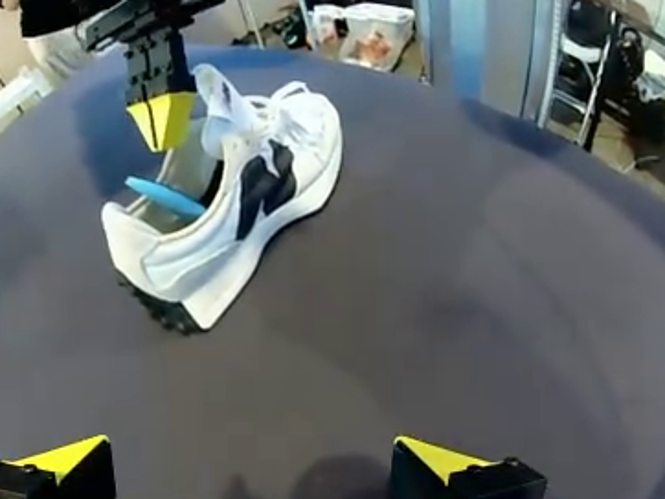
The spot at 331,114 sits 39 cm from the camera.
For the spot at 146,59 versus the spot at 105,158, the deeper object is the spot at 105,158.
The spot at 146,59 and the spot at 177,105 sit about 4 cm from each other.
